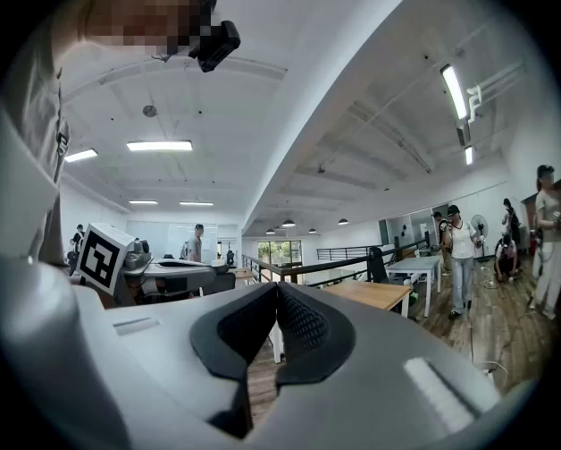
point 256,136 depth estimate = 2.8 meters
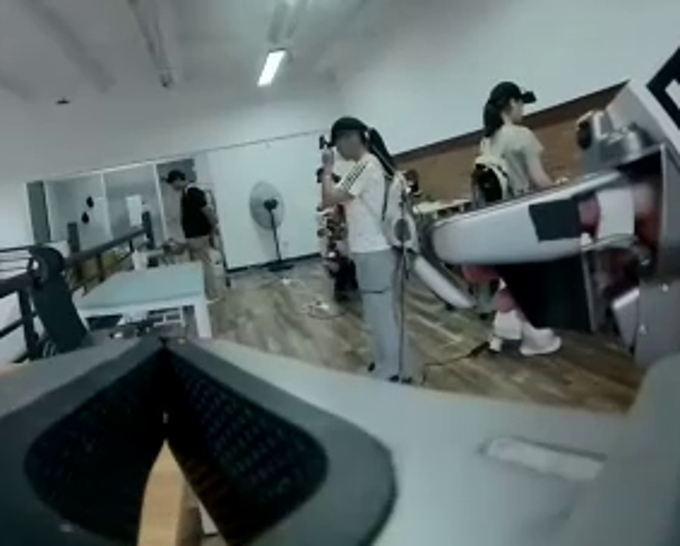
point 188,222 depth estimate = 4.3 meters
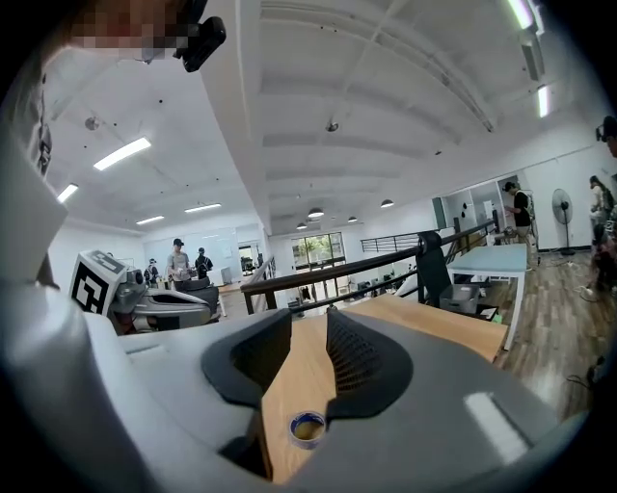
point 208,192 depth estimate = 4.6 meters
